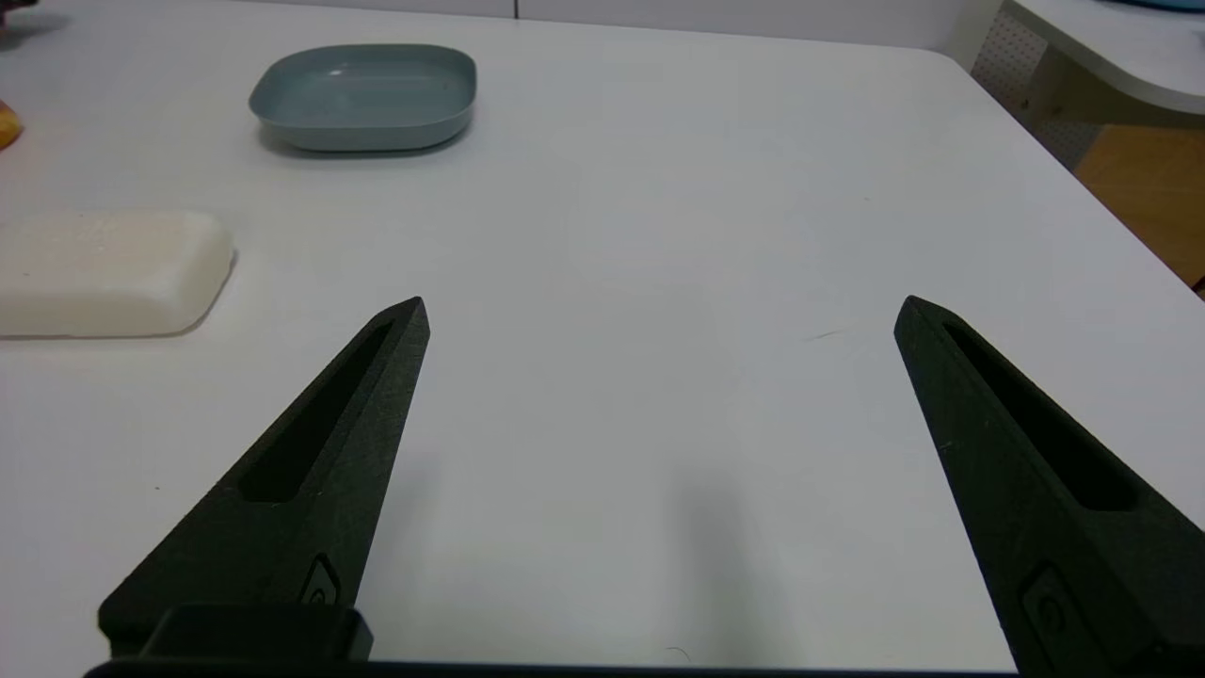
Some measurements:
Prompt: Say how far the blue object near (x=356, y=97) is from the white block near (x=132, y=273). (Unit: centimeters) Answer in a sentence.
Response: The vector from the blue object near (x=356, y=97) to the white block near (x=132, y=273) has a length of 23.9 cm.

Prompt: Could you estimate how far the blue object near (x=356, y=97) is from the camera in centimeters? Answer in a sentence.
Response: The picture puts the blue object near (x=356, y=97) at a depth of 43.0 cm.

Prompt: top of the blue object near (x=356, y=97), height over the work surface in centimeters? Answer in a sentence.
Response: Measured up from the work surface, the highest point of the blue object near (x=356, y=97) is at 2.0 cm.

